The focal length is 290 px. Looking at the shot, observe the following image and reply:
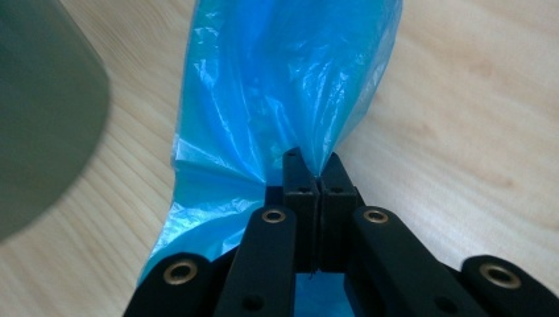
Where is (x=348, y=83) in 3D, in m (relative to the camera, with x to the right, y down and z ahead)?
(0.026, -0.027, 0.106)

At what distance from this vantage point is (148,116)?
0.572 ft

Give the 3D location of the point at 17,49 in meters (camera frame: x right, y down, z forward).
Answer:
(-0.101, -0.042, 0.111)

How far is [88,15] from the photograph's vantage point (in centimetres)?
20.8

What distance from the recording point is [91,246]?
147mm

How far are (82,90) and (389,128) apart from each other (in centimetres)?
17.0

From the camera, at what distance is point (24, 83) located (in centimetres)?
11.7

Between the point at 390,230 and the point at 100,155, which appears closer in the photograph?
the point at 390,230

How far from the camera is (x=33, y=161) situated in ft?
0.438

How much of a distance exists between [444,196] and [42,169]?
204 mm

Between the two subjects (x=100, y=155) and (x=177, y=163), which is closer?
(x=177, y=163)

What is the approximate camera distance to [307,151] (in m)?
0.101

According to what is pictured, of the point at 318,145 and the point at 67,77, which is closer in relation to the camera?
the point at 318,145

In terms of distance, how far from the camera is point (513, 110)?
0.551 ft

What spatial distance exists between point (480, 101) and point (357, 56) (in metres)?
0.112

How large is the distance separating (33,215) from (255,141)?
0.415 ft

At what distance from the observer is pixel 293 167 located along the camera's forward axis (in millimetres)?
95
